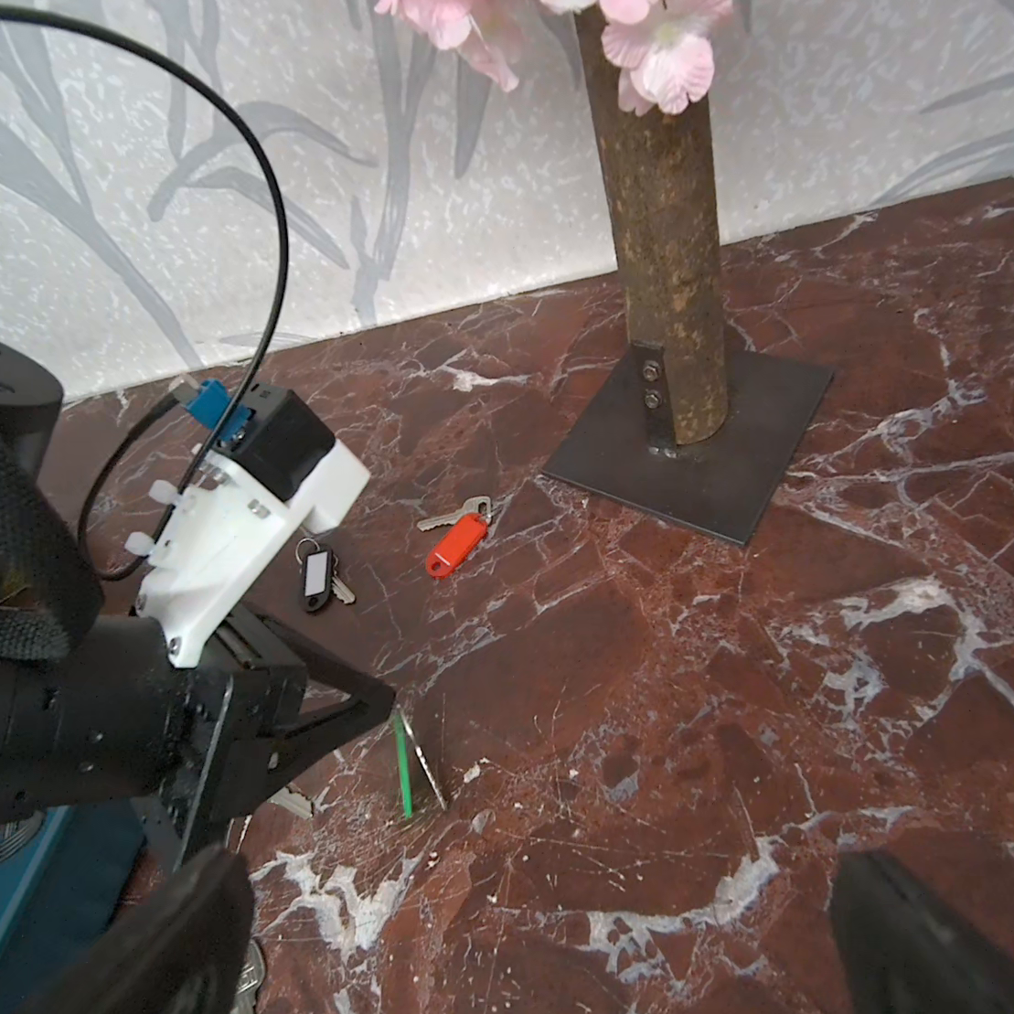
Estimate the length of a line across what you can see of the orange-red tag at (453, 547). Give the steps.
Real size ≈ 4.7 cm
Edges: (430, 574), (481, 518)
Size in the image = sqrt((481 - 430)^2 + (574 - 518)^2) = 76 px
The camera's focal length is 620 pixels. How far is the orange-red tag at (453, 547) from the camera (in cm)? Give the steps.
Distance from the camera = focal length * real size / size in the image = 620 * 4.7 / 76 = 38.3 cm
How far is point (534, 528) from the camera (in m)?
0.395
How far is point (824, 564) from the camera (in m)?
0.331
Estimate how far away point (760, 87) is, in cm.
47.4
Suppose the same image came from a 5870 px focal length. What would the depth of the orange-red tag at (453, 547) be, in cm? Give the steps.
Distance from the camera = focal length * real size / size in the image = 5870 * 4.7 / 76 = 363.0 cm
